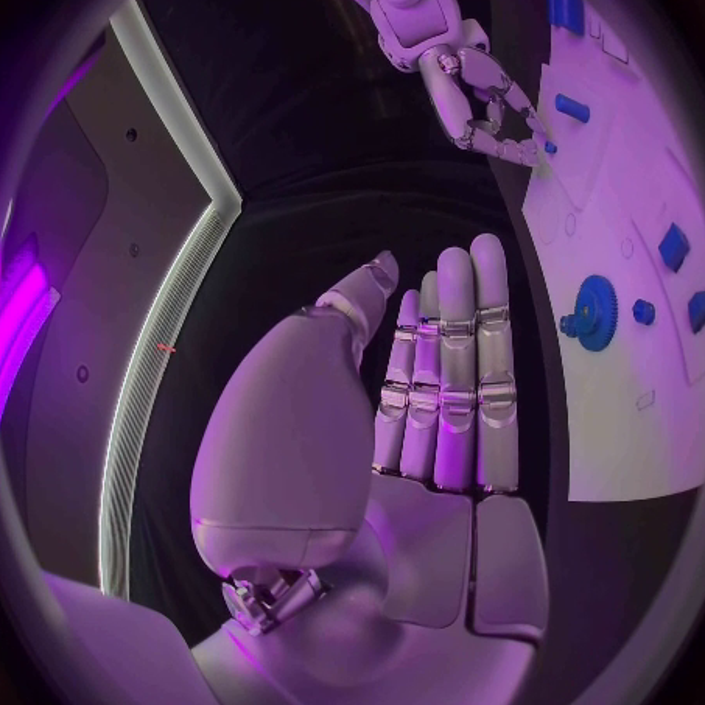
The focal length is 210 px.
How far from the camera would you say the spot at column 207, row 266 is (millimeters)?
1139
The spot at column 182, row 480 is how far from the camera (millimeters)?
696
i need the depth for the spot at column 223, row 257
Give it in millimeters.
1083
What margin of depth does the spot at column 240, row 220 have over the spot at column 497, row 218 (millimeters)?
588
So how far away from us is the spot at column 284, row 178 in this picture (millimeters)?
1011
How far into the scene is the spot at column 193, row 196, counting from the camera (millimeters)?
990
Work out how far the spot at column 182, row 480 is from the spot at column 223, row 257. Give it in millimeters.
980
